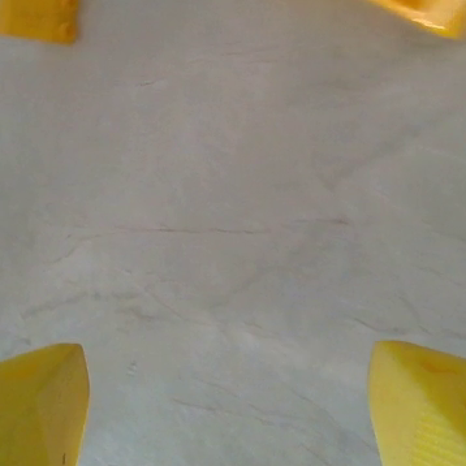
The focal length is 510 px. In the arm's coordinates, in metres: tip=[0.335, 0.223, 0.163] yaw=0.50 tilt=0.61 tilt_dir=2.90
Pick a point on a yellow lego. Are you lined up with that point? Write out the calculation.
Yellow lego: pixel (37, 11)
Going straight down, the gripper lands at: (381, 235)
Offset right in the picture ≈ -0.187 m
Offset up in the picture ≈ 0.118 m
Picture right, in the arm's axes = (cos(yaw), sin(yaw)) = (cos(0.50), sin(0.50)) = (0.878, 0.479)
Picture up, in the arm's axes = (-sin(yaw), cos(yaw)) = (-0.479, 0.878)
Move = offset right × picture right + offset up × picture up = -0.187 × (0.878, 0.479) + 0.118 × (-0.479, 0.878) = (-0.221, 0.014) m
New position = tip + move = (0.335, 0.223) + (-0.221, 0.014) = (0.114, 0.237) m
Length of the move = √((-0.221)² + 0.014²) = 0.221 m
Lined up (within 0.02 m)? 0.221 ≥ 0.02, so no
